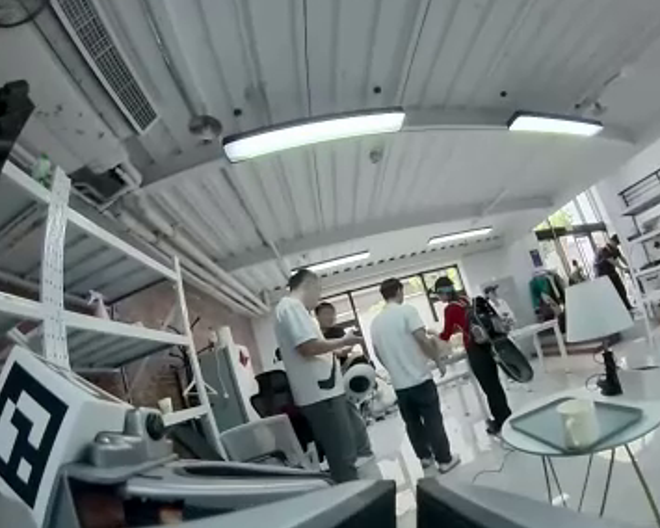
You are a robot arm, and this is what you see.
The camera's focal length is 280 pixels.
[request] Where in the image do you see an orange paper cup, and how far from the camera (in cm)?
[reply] I can't tell, because I don't see any orange paper cup.
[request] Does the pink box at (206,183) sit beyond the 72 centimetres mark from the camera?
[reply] This image doesn't seem to have a pink box in it.
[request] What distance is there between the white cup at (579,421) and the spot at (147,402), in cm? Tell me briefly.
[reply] roughly 263 centimetres
